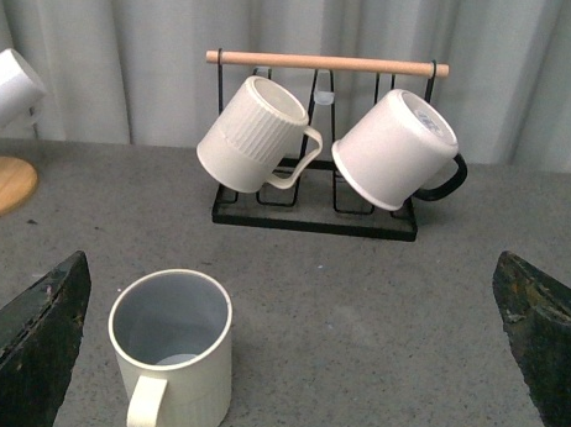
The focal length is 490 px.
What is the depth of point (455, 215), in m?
0.57
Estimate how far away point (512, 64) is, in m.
0.60
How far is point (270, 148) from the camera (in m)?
0.48
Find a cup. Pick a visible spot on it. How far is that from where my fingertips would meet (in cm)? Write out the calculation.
Where the fingertips would meet: pixel (280, 264), depth ~ 10.0 cm
Cup: pixel (171, 320), depth ~ 38.1 cm
Forward = object depth - fingertip depth = 38.1 - 10.0 = 28.1 cm
Right of the fingertips ~ -6.3 cm
Down from the fingertips ~ 10.7 cm
Total distance = sqrt(forward**2 + right**2 + down**2) = sqrt(28.1**2 + (-6.3)**2 + 10.7**2) = 30.7 cm
